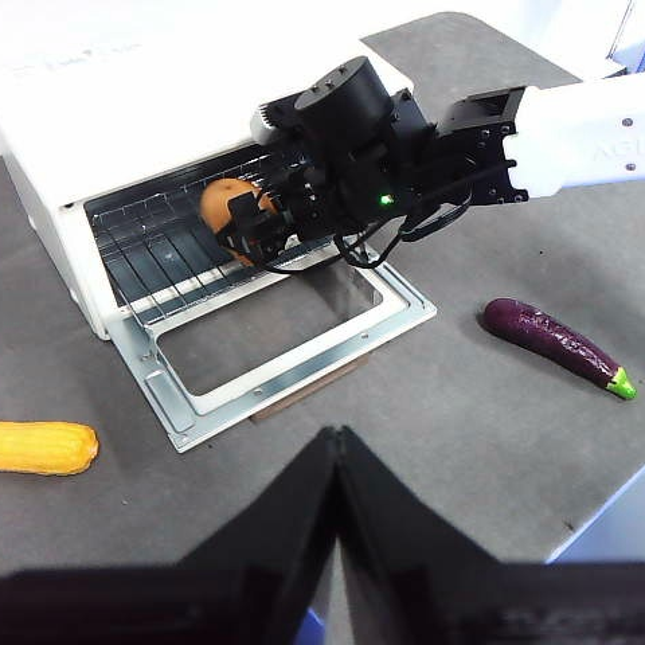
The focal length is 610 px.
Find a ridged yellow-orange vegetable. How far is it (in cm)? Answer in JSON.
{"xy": [18, 448], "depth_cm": 51.8}
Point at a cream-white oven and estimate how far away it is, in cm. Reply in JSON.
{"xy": [71, 94], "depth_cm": 54.5}
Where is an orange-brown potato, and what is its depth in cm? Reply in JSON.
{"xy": [225, 204], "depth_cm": 58.4}
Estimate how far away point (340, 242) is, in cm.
53.0
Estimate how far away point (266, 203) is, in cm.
54.4
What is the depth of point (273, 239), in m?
0.549
